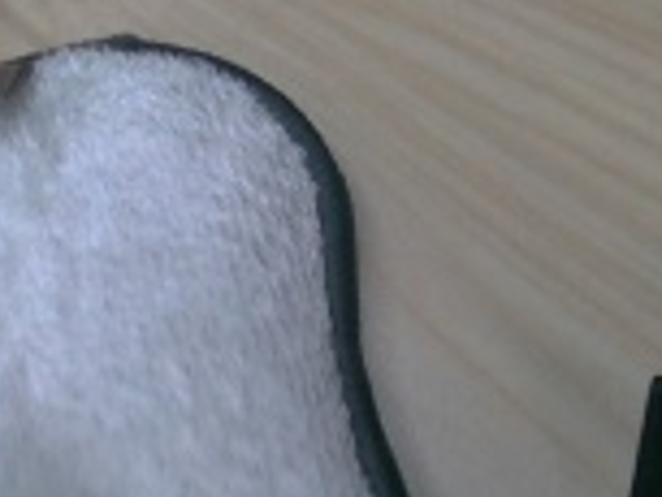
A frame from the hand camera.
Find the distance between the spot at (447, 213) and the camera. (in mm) 162 millimeters
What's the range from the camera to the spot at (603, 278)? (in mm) 157 millimeters
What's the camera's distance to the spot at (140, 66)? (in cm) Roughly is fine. 17 centimeters
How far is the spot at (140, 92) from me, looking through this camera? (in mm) 170 millimeters
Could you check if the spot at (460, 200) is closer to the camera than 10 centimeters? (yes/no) no
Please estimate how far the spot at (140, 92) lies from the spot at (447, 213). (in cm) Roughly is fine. 6 centimeters
